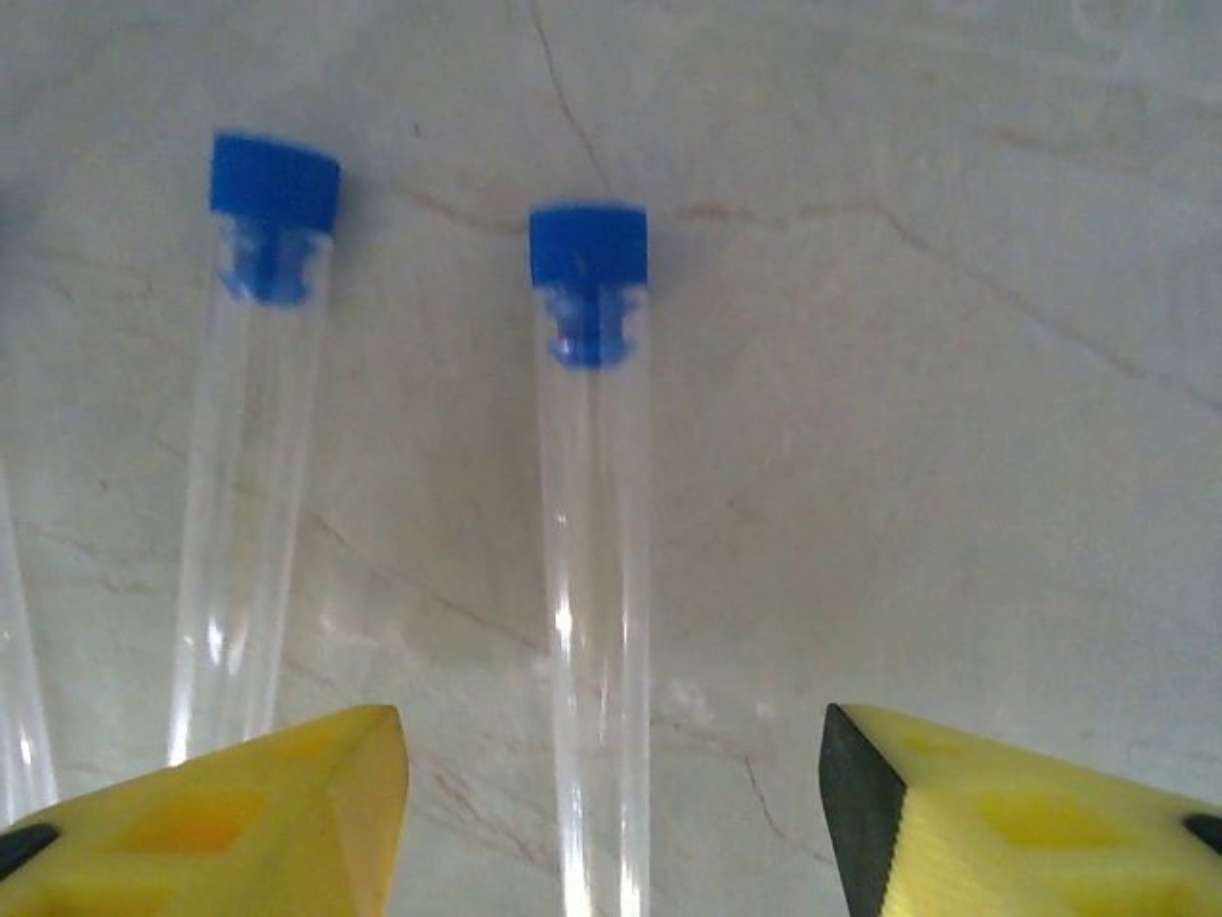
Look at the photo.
### Any idea how wide the blue lid at pixel (x=277, y=182) is in cm? Tell me briefly.
1.0 cm

### Camera distance of the blue lid at pixel (x=277, y=182) in cm? Tell me briefly.
9.6 cm from the camera.

### I need the length of the blue lid at pixel (x=277, y=182). Give it in cm. Answer in a sentence.
That's around 1.5 cm.

